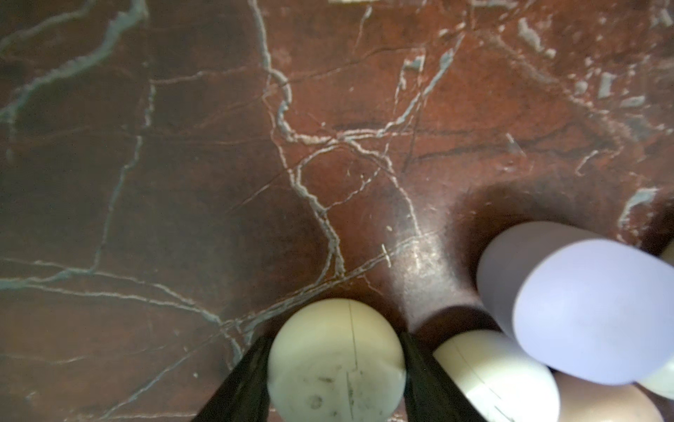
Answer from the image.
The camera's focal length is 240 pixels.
Question: Please tell me the depth of the white case seen at (334,368) as seen from the camera. Measure in centimetres.
Answer: 7.6 cm.

Question: At what distance from the camera does the point at (222,212) appear, in centimetres?
Answer: 8.4 cm.

Question: what's the real distance the point at (84,287) to the white case seen at (334,368)
Measure in centimetres.
Answer: 9.8 cm.

Question: I'd like the distance from the camera to the point at (216,201). Measure in centimetres.
Answer: 8.3 cm.

